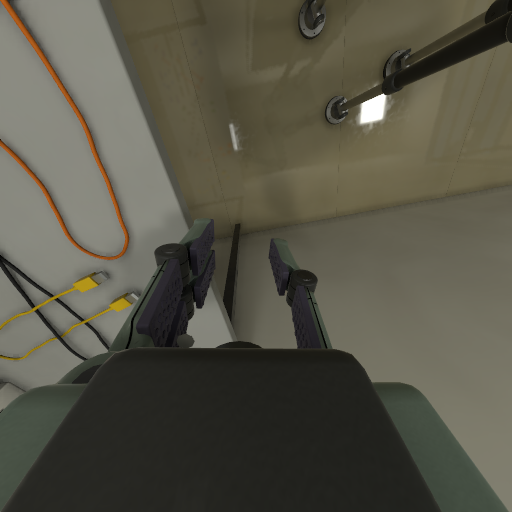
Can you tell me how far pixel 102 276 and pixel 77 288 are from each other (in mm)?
39

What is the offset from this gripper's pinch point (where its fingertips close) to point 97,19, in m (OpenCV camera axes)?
(-0.106, -0.175, 0.001)

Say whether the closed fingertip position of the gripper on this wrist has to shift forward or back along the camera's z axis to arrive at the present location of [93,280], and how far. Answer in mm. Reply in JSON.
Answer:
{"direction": "forward", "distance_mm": 102}

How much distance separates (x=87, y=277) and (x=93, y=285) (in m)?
0.013

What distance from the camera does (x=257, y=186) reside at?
36.80 inches

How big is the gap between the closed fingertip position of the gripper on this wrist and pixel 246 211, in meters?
0.901

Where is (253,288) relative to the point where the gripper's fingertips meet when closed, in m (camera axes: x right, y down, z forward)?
(0.001, 0.112, 0.501)

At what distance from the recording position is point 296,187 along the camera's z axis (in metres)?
0.945

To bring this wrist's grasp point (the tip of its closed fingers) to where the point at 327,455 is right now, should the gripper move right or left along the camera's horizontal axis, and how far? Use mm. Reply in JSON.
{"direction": "right", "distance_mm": 16}

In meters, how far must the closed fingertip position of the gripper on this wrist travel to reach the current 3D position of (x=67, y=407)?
0.106

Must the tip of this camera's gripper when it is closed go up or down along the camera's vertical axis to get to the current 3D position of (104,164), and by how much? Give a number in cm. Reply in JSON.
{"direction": "up", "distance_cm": 9.2}

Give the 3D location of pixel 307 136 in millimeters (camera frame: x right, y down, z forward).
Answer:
(237, -551, 834)

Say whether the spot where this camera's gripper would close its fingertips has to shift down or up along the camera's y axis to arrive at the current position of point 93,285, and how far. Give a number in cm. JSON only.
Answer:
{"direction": "down", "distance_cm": 3.7}

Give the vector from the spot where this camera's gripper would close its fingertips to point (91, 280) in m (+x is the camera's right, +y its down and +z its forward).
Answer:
(-0.202, 0.030, 0.101)

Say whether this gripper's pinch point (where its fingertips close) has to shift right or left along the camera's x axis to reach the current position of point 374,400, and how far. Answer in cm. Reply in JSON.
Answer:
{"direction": "right", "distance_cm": 2.2}

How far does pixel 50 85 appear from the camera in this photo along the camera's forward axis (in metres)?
0.150

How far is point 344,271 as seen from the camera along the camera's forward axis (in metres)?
0.624

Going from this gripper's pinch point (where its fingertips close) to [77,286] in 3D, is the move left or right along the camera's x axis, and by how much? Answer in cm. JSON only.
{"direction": "left", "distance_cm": 22.3}

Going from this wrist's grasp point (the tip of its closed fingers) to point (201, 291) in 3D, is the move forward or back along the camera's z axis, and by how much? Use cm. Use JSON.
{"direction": "back", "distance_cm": 2.1}
